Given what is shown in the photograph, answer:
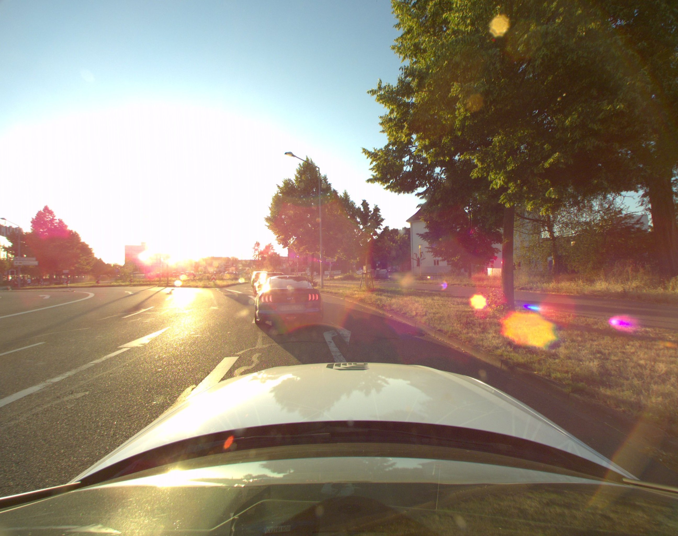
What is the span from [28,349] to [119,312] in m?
5.68

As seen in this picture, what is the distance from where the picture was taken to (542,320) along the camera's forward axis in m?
6.63

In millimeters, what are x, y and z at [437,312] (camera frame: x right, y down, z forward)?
(2953, 1431, 7959)

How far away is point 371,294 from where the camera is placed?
1475 cm

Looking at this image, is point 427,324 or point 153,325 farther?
point 153,325

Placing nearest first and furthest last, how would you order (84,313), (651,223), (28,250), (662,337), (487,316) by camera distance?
1. (662,337)
2. (487,316)
3. (84,313)
4. (651,223)
5. (28,250)

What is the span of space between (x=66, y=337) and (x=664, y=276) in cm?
2127

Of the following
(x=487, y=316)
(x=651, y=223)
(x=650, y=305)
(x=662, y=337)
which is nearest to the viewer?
(x=662, y=337)

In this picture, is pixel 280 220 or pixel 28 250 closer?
pixel 280 220

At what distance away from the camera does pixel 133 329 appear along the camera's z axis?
701cm

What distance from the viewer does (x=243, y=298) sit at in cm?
1498

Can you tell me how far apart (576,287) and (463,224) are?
8.12m

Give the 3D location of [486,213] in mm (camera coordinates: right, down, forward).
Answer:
(5094, -1868, 9072)

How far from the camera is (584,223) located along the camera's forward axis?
56.6 ft

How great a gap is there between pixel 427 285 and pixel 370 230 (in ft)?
25.4

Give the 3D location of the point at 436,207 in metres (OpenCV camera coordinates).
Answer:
(3.31, -2.08, 9.05)

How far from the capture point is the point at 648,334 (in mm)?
5216

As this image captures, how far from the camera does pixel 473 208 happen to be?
715 inches

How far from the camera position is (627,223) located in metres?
17.7

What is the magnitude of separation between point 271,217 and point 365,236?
34.4 feet

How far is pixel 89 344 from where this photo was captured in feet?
18.4

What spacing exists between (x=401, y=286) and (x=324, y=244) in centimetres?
745

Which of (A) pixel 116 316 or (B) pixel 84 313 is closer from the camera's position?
(A) pixel 116 316
